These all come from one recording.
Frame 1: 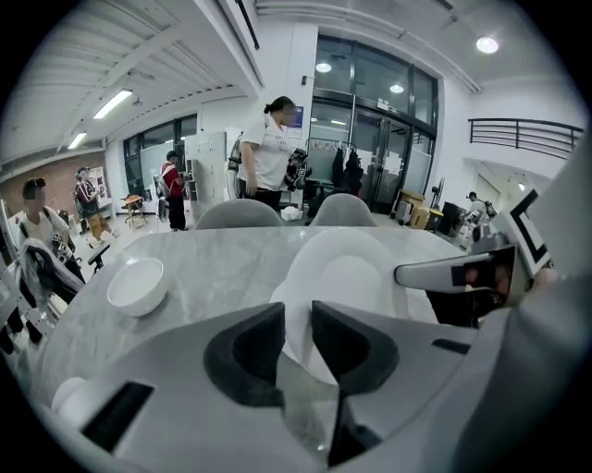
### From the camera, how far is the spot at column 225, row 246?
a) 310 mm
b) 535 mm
a

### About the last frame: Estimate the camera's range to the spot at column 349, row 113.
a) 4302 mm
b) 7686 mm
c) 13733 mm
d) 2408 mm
d

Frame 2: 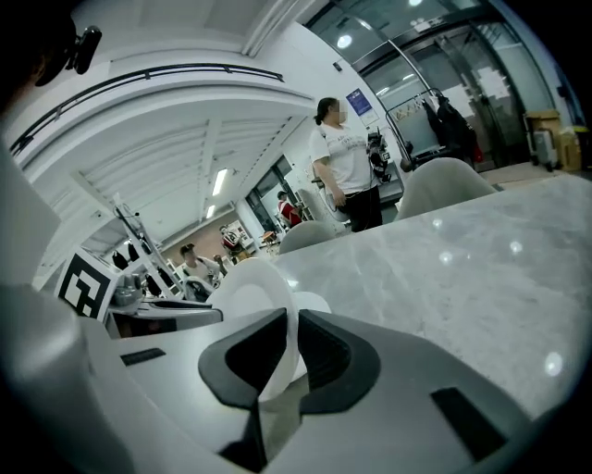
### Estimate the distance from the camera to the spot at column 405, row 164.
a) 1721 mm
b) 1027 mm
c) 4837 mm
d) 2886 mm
a

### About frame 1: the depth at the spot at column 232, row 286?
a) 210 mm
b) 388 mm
a

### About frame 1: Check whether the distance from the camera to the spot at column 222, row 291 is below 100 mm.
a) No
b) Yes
a

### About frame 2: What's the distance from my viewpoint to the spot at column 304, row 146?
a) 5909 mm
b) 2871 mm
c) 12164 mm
b

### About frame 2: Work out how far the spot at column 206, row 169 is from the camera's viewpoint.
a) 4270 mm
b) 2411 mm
b

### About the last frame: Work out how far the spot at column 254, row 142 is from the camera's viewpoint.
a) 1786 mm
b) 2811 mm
b

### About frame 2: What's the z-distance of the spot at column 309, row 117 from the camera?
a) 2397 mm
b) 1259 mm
a

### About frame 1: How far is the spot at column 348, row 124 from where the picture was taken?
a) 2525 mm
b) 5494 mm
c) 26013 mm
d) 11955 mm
a

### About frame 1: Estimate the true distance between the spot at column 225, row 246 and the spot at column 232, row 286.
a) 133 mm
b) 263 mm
a

